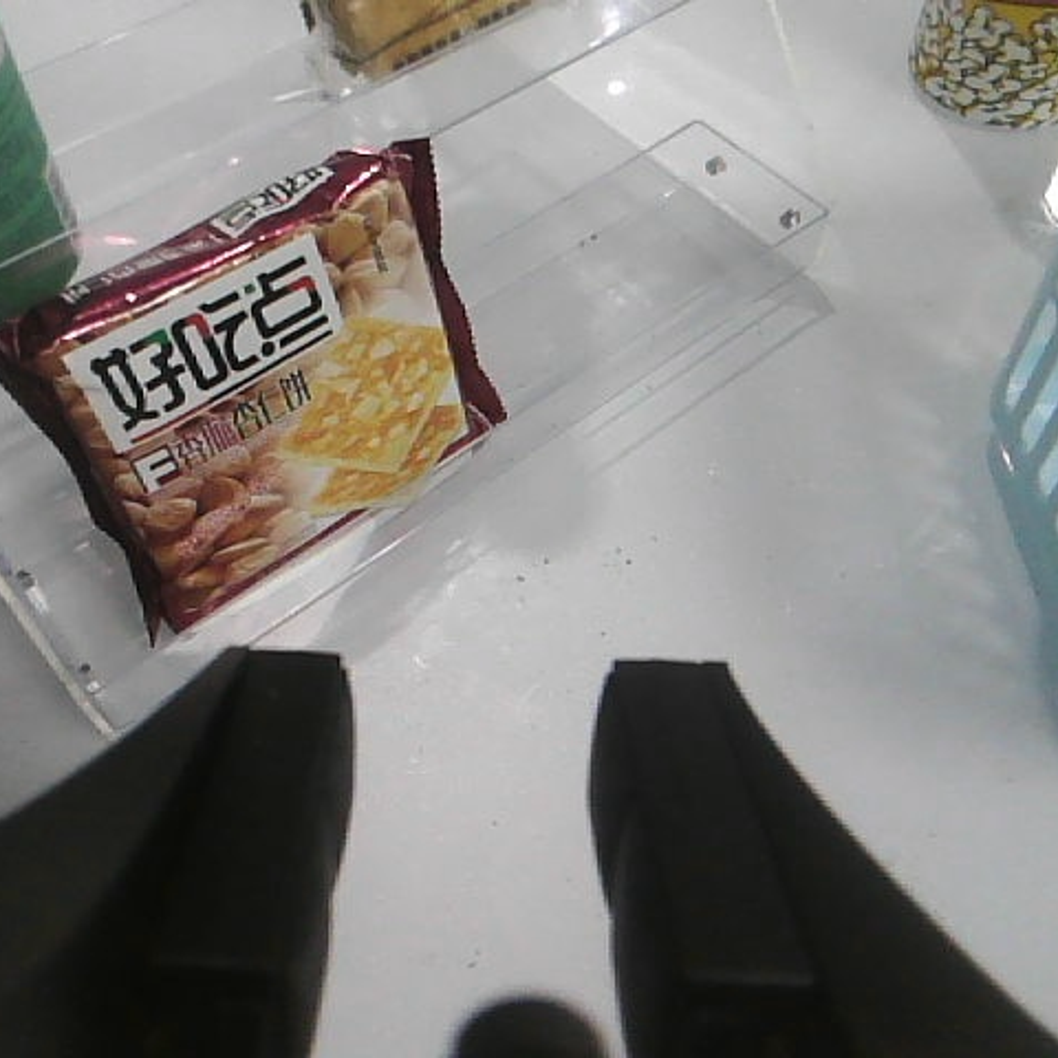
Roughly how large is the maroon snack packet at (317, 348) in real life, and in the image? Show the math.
Real span ≈ 13.4 cm
Edges: (81, 484), (446, 275)
Span in pixels = √((446 − 81)² + (484 − 275)²) = 421 px
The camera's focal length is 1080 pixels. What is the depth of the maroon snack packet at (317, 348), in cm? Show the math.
Depth = focal length × real span ÷ span in pixels = 1080 × 13.4 ÷ 421 = 34.4 cm
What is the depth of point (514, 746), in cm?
35.9
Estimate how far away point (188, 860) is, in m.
0.084
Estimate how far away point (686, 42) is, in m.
0.572
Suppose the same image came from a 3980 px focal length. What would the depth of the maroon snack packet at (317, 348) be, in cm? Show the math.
Depth = focal length × real span ÷ span in pixels = 3980 × 13.4 ÷ 421 = 126.7 cm
